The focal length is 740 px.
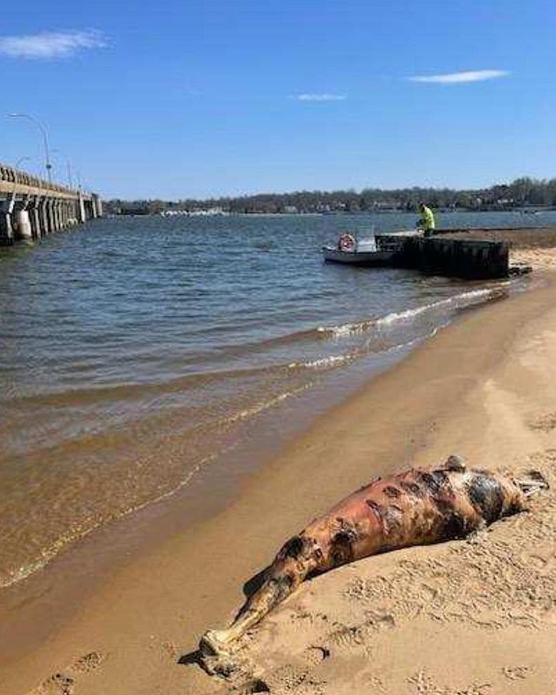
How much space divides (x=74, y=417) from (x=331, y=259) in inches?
1219

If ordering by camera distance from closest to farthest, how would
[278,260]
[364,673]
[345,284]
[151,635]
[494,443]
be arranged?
[364,673] < [151,635] < [494,443] < [345,284] < [278,260]

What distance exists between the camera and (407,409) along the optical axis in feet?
34.1

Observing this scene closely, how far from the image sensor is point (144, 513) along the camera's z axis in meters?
7.09

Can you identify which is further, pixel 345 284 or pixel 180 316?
pixel 345 284

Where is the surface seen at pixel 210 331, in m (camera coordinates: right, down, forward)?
(-1.69, -0.41, 18.46)

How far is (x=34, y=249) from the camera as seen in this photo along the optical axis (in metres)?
55.7

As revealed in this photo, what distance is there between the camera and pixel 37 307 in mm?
23042

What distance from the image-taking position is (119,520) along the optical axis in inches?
273

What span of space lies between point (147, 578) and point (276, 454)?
3140 mm

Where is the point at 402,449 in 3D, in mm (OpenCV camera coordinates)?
(1433, 1182, 8518)

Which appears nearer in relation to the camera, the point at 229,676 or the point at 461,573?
the point at 229,676

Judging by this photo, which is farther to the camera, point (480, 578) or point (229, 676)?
point (480, 578)

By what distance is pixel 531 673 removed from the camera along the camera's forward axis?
157 inches

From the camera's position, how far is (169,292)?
2798 centimetres

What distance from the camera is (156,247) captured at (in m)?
66.1

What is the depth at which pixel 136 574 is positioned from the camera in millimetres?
5856

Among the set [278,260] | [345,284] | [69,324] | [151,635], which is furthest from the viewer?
[278,260]

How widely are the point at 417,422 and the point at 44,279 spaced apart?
26.5 metres

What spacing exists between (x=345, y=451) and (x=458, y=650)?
4474 mm

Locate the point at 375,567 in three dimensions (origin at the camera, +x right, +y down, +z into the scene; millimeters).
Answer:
(700, 1574, 5276)

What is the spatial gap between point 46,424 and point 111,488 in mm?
2704

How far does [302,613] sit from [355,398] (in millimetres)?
6745
